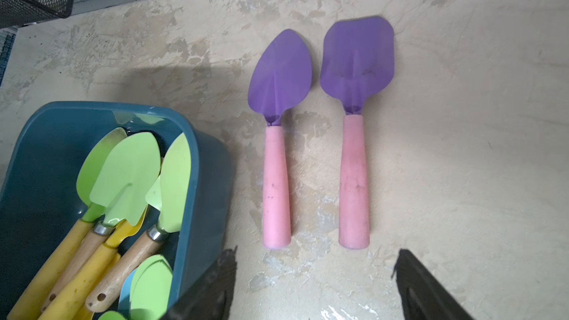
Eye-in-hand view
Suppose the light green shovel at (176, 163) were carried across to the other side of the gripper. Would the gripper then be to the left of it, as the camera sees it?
yes

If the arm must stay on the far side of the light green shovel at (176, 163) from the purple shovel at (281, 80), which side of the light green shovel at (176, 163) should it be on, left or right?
left

